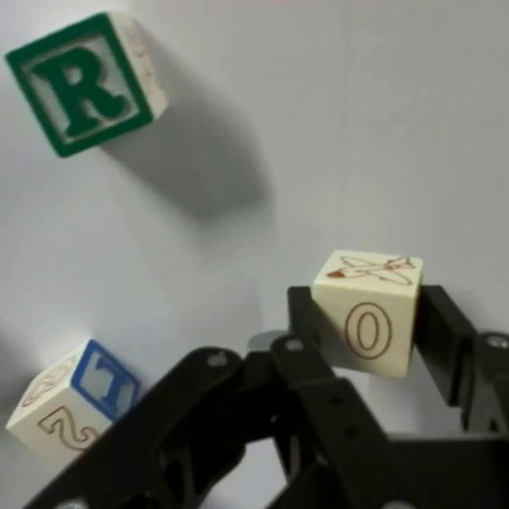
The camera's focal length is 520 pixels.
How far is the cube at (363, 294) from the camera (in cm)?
17.3
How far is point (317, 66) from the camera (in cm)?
17.3
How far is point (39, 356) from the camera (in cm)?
21.2
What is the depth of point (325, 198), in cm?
19.2
